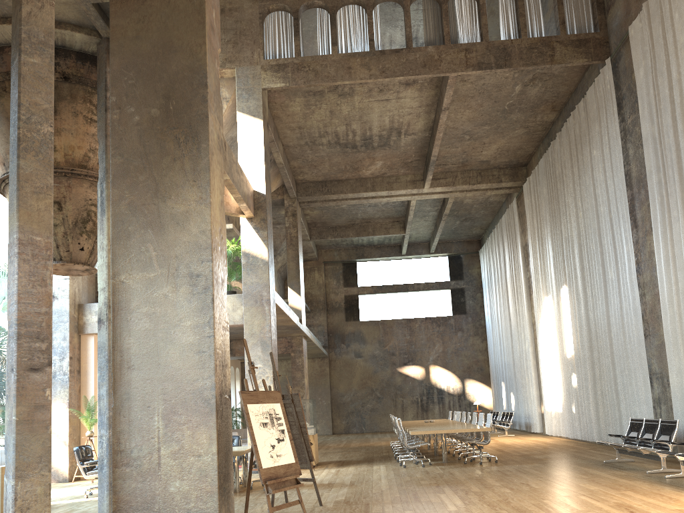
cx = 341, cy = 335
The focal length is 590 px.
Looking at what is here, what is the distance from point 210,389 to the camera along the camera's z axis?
5980 millimetres

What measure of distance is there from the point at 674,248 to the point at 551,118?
8066mm

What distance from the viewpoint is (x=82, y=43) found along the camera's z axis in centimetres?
787

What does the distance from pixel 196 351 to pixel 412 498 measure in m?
3.92

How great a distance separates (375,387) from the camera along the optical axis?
29401 mm

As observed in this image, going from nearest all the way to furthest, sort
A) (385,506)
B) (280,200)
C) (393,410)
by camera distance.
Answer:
(385,506) < (280,200) < (393,410)

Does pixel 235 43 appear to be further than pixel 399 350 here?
No

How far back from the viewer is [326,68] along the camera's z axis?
537 inches

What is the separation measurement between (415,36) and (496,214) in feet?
28.5

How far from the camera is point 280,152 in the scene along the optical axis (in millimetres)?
17514

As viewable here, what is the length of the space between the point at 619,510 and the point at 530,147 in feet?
49.6

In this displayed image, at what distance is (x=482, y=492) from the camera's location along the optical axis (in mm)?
8420

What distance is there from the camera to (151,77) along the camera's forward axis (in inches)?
253

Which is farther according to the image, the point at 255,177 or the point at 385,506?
the point at 255,177

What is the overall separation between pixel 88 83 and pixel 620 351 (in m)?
11.8

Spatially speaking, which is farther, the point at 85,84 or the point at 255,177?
the point at 255,177

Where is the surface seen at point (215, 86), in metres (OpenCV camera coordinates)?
(-1.44, -2.84, 6.70)

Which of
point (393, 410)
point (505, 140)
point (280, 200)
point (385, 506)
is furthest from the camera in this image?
point (393, 410)

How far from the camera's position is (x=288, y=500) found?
27.3ft

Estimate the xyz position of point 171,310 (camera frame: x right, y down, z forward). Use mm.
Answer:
(-1774, -259, 6101)

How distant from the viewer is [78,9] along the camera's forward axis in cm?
737

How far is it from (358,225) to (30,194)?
69.8 feet

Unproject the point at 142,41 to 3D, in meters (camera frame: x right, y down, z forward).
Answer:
(-2.20, -3.26, 6.48)
